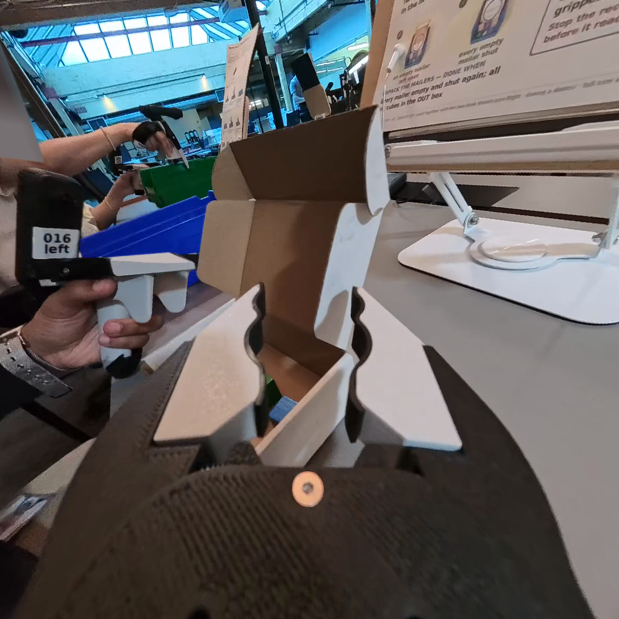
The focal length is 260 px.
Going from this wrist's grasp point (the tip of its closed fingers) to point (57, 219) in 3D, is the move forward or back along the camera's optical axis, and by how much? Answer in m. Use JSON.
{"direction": "forward", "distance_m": 0.098}

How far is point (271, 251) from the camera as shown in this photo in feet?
0.79

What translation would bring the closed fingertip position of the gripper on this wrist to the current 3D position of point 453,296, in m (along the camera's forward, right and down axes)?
(0.131, 0.157, 0.000)

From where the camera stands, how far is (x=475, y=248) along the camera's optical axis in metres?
0.33

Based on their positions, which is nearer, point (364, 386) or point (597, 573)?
point (364, 386)

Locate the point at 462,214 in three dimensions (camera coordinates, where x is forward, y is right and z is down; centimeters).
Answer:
(35.0, 20.6, -12.8)

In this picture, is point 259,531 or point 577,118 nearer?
point 259,531

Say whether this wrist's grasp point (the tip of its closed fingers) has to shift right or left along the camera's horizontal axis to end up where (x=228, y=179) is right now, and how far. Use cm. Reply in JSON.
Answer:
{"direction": "left", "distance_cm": 7.6}

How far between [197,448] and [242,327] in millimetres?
46

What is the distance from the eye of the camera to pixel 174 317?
1.266 feet

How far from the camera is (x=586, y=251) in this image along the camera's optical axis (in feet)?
0.90

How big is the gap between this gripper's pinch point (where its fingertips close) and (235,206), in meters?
0.15

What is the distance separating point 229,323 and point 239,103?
128.1 cm

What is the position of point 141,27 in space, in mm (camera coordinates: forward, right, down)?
(4955, -3208, -5373)

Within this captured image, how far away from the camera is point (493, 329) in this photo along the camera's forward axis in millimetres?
236

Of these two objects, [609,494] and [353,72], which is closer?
[609,494]

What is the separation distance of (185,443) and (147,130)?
42.93 inches

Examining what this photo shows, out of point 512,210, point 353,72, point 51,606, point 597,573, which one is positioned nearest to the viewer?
point 51,606

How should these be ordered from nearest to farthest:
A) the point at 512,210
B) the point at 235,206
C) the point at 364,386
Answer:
1. the point at 364,386
2. the point at 235,206
3. the point at 512,210

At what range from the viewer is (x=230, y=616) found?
37mm

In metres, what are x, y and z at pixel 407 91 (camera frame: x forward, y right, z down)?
(0.250, 0.094, -0.210)

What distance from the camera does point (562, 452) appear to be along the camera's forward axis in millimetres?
154

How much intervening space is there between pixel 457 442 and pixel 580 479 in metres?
0.15

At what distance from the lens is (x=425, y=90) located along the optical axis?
235 millimetres

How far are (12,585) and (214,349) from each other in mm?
297

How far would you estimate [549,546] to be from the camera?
0.05m
